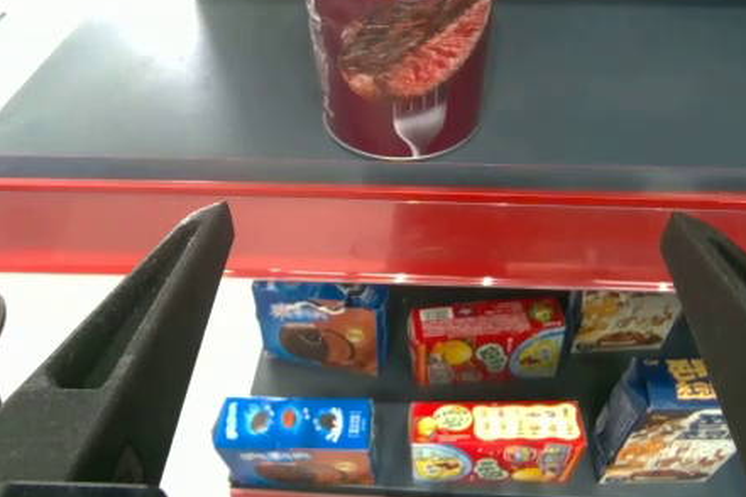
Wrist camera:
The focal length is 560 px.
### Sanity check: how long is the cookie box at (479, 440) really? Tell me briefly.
13.3 cm end to end.

